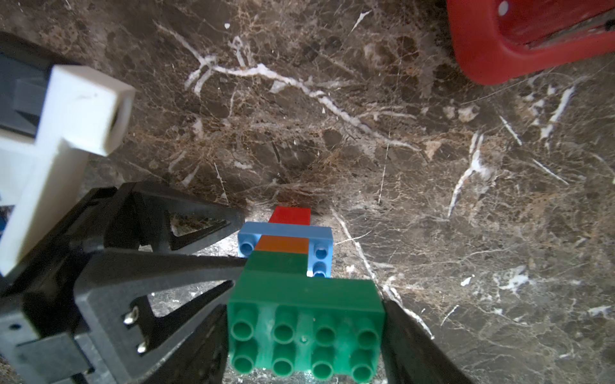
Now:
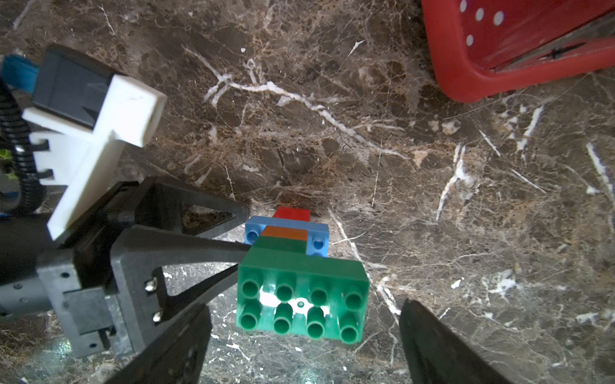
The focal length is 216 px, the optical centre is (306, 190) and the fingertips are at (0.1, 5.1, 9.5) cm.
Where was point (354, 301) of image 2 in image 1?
[368, 338]
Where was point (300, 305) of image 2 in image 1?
[303, 340]
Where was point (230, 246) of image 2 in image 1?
[221, 263]
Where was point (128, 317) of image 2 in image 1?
[107, 353]
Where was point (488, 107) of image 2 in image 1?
[512, 89]
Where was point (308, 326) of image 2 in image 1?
[314, 366]
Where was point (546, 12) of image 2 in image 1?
out of view
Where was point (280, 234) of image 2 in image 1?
[278, 247]
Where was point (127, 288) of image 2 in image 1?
[101, 325]
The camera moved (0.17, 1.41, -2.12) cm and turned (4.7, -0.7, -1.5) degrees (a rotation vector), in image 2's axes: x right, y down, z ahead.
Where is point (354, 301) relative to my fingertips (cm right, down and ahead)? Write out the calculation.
Match in image 1: (368, 338)
Lens distortion: small
Corrected for the turn = (368, 338) rotated by (-4.7, 0.7, 1.5) degrees = (371, 368)
Parallax in y = 368 - 301 = 67 px
Pixels from centre = 368 - 190 = 178 px
Depth = (focal length * move down - pixels from centre * move ahead) / parallax = (216 * 1.41 - 178 * (-2.12)) / 67 = (304.56 - (-377.36)) / 67 = 681.92 / 67 = 10.2 cm
Right of the camera ~ 2.3 cm
Down from the camera ~ 4.9 cm
Offset = (right, down, depth) - fingertips = (2.3, 4.9, 10.2) - (0.1, 5.1, 9.5) = (2.2, -0.2, 0.7) cm
Would the fingertips close on that exact spot? maybe
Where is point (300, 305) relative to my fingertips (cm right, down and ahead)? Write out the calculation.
Match in image 1: (303, 340)
Lens distortion: small
Corrected for the turn = (303, 340) rotated by (-4.7, 0.7, 1.5) degrees = (301, 368)
Parallax in y = 368 - 305 = 63 px
Pixels from centre = 368 - 190 = 178 px
Depth = (focal length * move down - pixels from centre * move ahead) / parallax = (216 * 1.41 - 178 * (-2.12)) / 63 = (304.56 - (-377.36)) / 63 = 681.92 / 63 = 10.8 cm
Right of the camera ~ -0.3 cm
Down from the camera ~ 5.4 cm
Offset = (right, down, depth) - fingertips = (-0.3, 5.4, 10.8) - (0.1, 5.1, 9.5) = (-0.4, 0.3, 1.3) cm
Would the fingertips close on that exact spot? maybe
